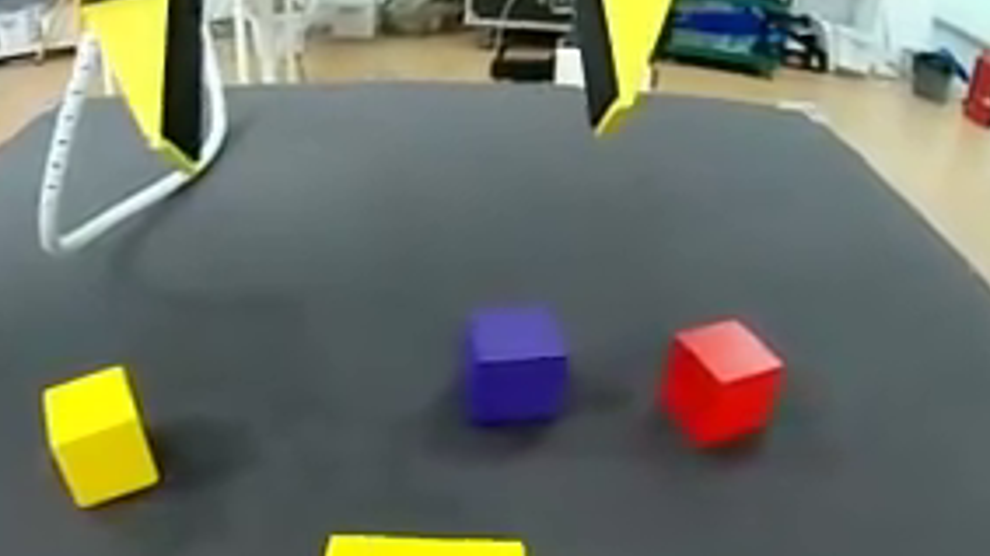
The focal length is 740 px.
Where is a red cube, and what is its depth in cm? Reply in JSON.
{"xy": [718, 386], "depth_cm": 24.3}
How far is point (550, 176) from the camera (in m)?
0.433
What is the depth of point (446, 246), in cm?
36.0
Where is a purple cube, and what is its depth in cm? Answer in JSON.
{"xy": [515, 351], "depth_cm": 25.0}
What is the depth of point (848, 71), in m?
3.824
